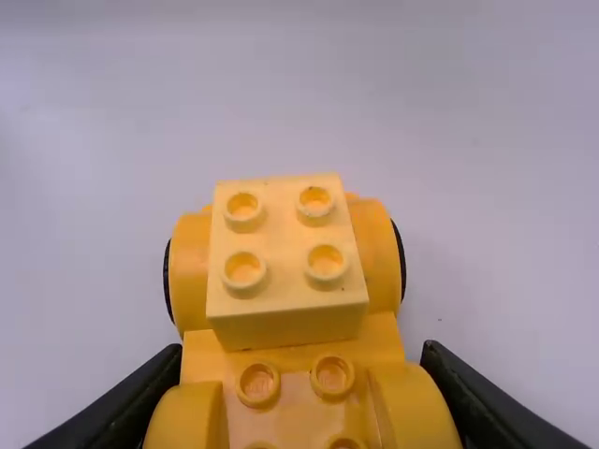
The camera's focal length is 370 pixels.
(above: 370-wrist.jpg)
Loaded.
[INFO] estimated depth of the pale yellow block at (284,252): 7.4 cm
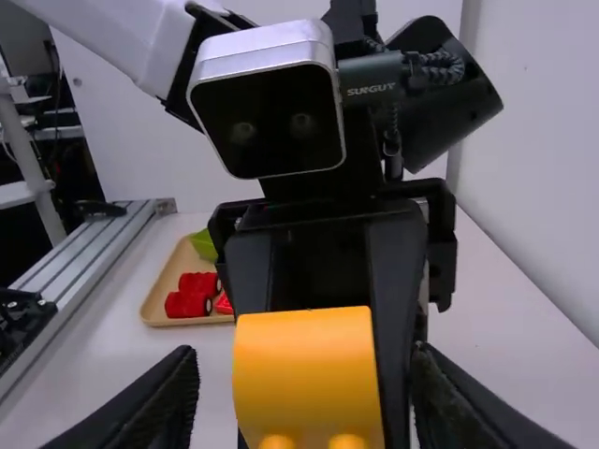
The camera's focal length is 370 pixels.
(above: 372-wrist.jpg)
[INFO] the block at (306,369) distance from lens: 8.1 cm
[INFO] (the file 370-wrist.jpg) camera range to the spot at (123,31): 22.4 cm
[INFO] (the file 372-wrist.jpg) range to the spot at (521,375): 39.5 cm
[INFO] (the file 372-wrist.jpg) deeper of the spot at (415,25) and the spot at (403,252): the spot at (415,25)
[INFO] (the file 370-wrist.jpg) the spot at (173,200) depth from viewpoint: 14.2 cm
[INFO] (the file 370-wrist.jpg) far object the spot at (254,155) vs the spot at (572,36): the spot at (572,36)
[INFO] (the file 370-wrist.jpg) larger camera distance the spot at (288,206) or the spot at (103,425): the spot at (288,206)
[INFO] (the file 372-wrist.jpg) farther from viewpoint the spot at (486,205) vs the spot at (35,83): the spot at (35,83)
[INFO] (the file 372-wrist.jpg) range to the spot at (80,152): 179.4 cm
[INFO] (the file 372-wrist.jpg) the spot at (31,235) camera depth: 125.3 cm
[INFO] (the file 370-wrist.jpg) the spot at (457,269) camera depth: 12.1 cm
